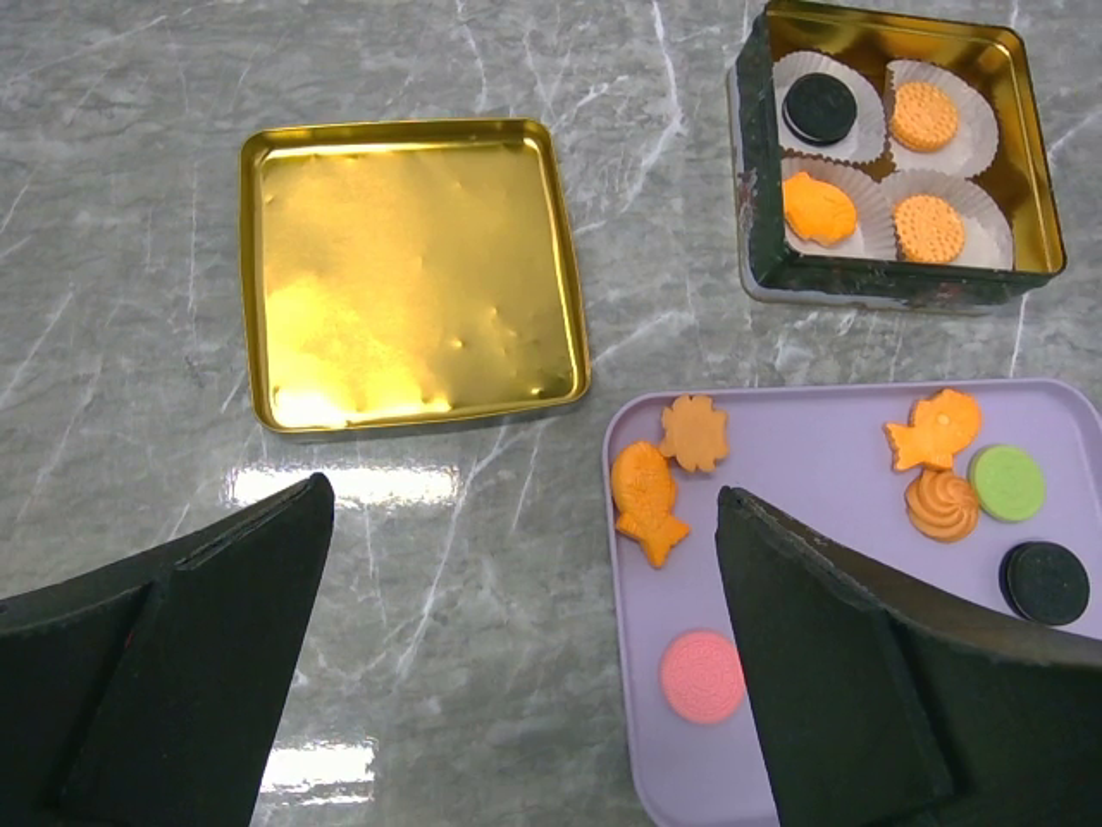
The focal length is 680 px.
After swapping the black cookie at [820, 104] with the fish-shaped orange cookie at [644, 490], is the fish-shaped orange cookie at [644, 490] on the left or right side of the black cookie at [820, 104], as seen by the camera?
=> right
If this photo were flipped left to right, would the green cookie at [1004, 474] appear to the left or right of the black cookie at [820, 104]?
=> left
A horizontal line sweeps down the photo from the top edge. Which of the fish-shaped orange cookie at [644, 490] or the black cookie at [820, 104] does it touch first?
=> the black cookie
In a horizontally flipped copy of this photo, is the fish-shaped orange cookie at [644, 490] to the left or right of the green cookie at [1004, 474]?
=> right
